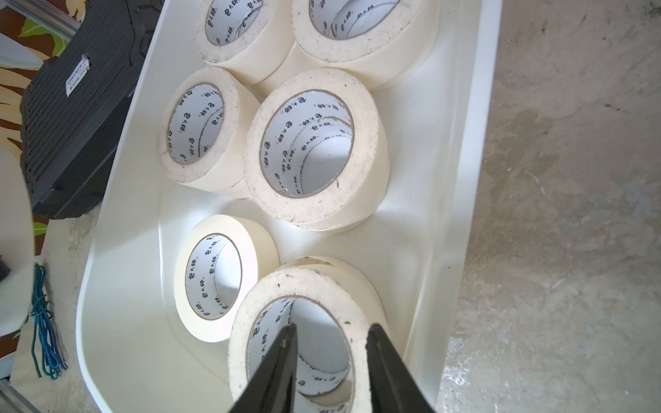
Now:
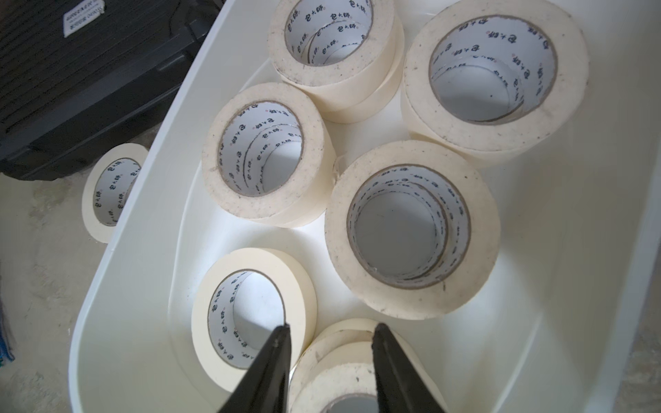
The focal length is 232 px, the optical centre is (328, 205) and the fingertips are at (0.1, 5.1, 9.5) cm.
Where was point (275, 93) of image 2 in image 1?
[201, 76]
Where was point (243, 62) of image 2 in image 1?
[186, 66]
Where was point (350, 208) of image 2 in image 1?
[262, 145]
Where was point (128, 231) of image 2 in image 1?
[108, 219]
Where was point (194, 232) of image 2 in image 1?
[172, 219]
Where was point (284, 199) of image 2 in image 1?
[213, 156]
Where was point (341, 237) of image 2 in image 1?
[256, 171]
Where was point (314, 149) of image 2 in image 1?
[232, 108]
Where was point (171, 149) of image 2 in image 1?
[134, 146]
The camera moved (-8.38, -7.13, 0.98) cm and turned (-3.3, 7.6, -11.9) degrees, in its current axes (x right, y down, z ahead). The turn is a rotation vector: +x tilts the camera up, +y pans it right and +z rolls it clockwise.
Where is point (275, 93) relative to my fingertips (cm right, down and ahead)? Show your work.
Same point in image 1: (201, 76)
Lens distortion: small
With the camera's turn undone = (201, 76) rotated by (3.3, -7.6, 11.9) degrees = (187, 16)
Disparity in x = 187 - 275 = -88 px
Pixels from centre = 187 - 328 = -141 px
Depth = (focal length * move right - pixels from centre * move ahead) / disparity = (232 * (-8.38) - (-141) * 0.98) / (-88) = (-1944.16 - (-138.18)) / (-88) = -1805.98 / (-88) = 20.5 cm
Right of the camera ~ -4.7 cm
Down from the camera ~ -9.2 cm
Offset = (right, down, depth) - fingertips = (-4.7, -9.2, 20.5) - (0.1, 5.1, 9.5) = (-4.8, -14.3, 11.0) cm
Would the fingertips close on that exact spot? no
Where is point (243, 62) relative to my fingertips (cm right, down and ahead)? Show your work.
Same point in image 1: (186, 66)
Lens distortion: small
With the camera's turn undone = (186, 66) rotated by (3.3, -7.6, 11.9) degrees = (171, -1)
Disparity in x = 171 - 243 = -72 px
Pixels from centre = 171 - 328 = -157 px
Depth = (focal length * move right - pixels from centre * move ahead) / disparity = (232 * (-8.38) - (-157) * 0.98) / (-72) = (-1944.16 - (-153.86)) / (-72) = -1790.3 / (-72) = 24.9 cm
Right of the camera ~ -9.1 cm
Down from the camera ~ -14.4 cm
Offset = (right, down, depth) - fingertips = (-9.1, -14.4, 24.9) - (0.1, 5.1, 9.5) = (-9.2, -19.5, 15.4) cm
Would the fingertips close on that exact spot? no
